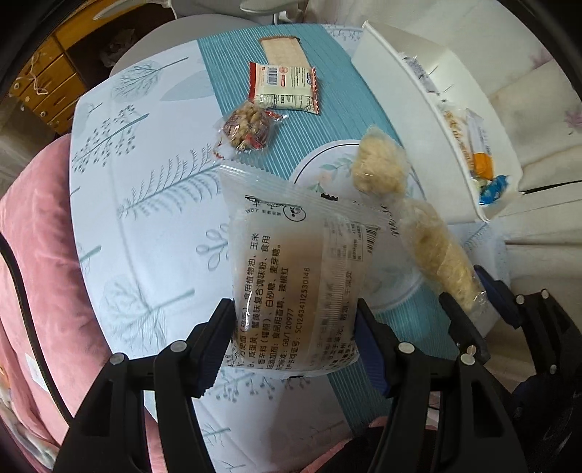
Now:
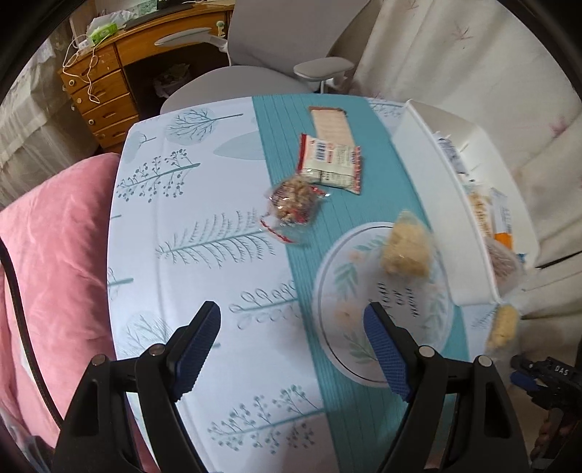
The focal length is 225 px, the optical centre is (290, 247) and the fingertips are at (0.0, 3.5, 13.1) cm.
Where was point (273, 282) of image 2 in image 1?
[236, 214]
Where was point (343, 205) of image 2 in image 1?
[303, 126]
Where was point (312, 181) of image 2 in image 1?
[266, 106]
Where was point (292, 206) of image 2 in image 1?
[246, 133]
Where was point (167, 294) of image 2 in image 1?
[135, 251]
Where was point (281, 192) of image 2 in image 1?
[232, 121]
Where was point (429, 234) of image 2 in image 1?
[400, 150]
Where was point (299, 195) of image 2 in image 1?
[252, 121]
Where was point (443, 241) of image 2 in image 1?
[417, 157]
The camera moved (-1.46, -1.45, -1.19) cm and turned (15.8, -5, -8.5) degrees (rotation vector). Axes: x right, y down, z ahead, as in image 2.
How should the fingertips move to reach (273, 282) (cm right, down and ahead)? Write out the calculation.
Same point in image 1: (236, 214)
Lens distortion: small
Corrected for the turn = (236, 214) rotated by (-15.8, 5, 8.5) degrees = (257, 270)
Shift in x = 257 − 273 = -16 px
Pixels from centre = 257 − 290 = -33 px
Depth = (focal length × move right − pixels from centre × move ahead) / shift = (225 × (-1.46) − (-33) × (-1.19)) / (-16) = (-328.5 − 39.27) / (-16) = -367.77 / (-16) = 23.0 cm
Right of the camera = (x − centre x) × depth / focal length = (273 − 290) × 23.0 / 225 = -1.7 cm
Down from the camera = (y − centre y) × depth / focal length = (282 − 247) × 23.0 / 225 = 3.6 cm
From the fingertips = (right, down, depth) − fingertips = (-1.7, 3.6, 23.0) − (0.0, 3.5, 13.1) = (-1.7, 0.1, 9.9) cm
Between the fingers? no
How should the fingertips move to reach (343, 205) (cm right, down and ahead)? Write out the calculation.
Same point in image 1: (303, 126)
Lens distortion: noticeable, but triangulation still works here
Corrected for the turn = (303, 126) rotated by (-15.8, 5, 8.5) degrees = (333, 200)
Shift in x = 333 − 343 = -10 px
Pixels from centre = 333 − 290 = 43 px
Depth = (focal length × move right − pixels from centre × move ahead) / shift = (225 × (-1.46) − 43 × (-1.19)) / (-10) = (-328.5 − (-51.17)) / (-10) = -277.33 / (-10) = 27.7 cm
Right of the camera ≈ 6.8 cm
Down from the camera ≈ -5.4 cm
From the fingertips = (right, down, depth) − fingertips = (6.8, -5.4, 27.7) − (0.0, 3.5, 13.1) = (6.8, -8.9, 14.6) cm
Between the fingers? no
